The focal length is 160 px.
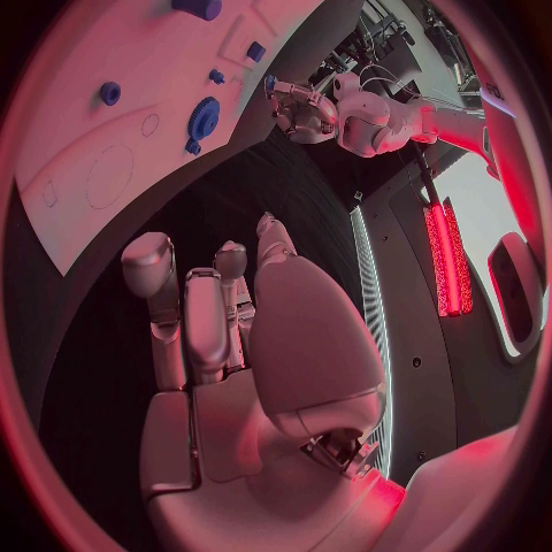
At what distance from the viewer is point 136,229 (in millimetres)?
212

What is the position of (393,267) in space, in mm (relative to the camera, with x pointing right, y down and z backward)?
(1287, -72, -1335)

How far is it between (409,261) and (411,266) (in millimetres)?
47

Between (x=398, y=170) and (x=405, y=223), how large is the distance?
105.0 centimetres

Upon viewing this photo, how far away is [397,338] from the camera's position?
1.032m

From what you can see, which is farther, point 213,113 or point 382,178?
point 382,178

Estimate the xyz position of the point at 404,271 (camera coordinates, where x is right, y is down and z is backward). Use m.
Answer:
(1.326, -0.032, -1.217)

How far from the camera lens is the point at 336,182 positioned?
2.158 meters

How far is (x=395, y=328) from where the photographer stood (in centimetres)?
108.6

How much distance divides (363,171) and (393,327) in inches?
76.53

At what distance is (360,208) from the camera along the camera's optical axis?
216.2 cm

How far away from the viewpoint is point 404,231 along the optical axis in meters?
1.365

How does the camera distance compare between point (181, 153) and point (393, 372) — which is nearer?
point (181, 153)

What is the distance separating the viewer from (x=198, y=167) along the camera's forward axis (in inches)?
12.35

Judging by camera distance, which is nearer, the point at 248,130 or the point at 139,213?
the point at 139,213

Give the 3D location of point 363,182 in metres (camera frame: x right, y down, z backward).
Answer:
(1.473, -1.198, -2.050)

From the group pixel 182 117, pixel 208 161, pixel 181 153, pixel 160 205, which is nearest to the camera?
pixel 182 117

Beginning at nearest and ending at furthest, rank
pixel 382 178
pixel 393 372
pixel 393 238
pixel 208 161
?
pixel 208 161 → pixel 393 372 → pixel 393 238 → pixel 382 178

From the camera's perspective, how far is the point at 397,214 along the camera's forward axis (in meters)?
1.532

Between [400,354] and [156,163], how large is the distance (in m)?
1.594

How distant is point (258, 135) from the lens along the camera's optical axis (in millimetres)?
537

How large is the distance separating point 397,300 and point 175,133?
169.8cm

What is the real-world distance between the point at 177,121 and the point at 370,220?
2.370 meters
